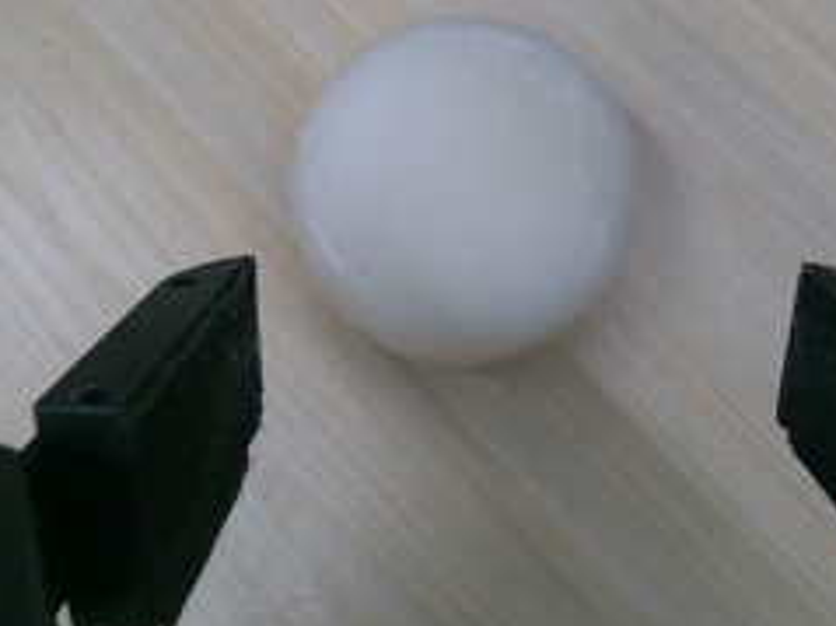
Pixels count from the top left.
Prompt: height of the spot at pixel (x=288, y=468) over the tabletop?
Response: 0.0 centimetres

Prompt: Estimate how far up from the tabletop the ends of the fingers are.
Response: 5.5 centimetres

